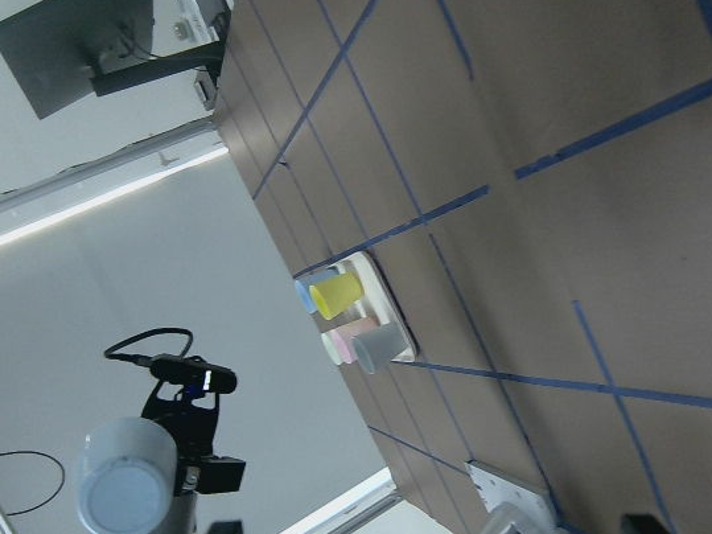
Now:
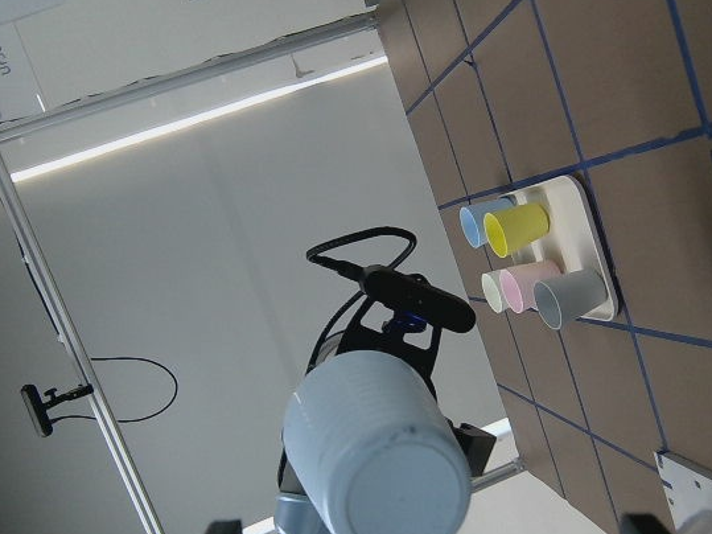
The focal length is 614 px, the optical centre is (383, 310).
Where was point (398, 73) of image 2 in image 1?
[239, 166]
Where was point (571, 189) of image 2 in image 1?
[365, 262]
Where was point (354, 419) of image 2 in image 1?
[100, 461]
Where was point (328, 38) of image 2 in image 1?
[174, 142]
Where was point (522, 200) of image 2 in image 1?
[341, 270]
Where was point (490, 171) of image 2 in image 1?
[318, 247]
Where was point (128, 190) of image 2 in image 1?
[4, 289]
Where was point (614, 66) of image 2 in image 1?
[366, 173]
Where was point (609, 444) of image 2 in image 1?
[443, 463]
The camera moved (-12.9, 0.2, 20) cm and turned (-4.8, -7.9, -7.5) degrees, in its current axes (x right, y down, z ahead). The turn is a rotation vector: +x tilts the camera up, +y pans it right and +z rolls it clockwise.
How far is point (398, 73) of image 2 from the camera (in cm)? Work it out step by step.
In image 1: (239, 166)
Lens distortion: small
Corrected for the turn = (239, 166) rotated by (4.8, 7.9, 7.5) degrees = (347, 102)
Disparity in x = 347 - 398 = -51 px
Pixels from centre = 347 - 383 = -36 px
Depth = (focal length * move right - pixels from centre * move ahead) / disparity = (614 * (-12.9) - (-36) * 20) / (-51) = (-7920.6 - (-720)) / (-51) = -7200.6 / (-51) = 141.2 cm
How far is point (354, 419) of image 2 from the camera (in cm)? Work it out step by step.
In image 1: (100, 461)
Lens distortion: small
Corrected for the turn = (100, 461) rotated by (4.8, 7.9, 7.5) degrees = (187, 371)
Disparity in x = 187 - 354 = -167 px
Pixels from centre = 187 - 383 = -196 px
Depth = (focal length * move right - pixels from centre * move ahead) / disparity = (614 * (-12.9) - (-196) * 20) / (-167) = (-7920.6 - (-3920)) / (-167) = -4000.6 / (-167) = 24.0 cm
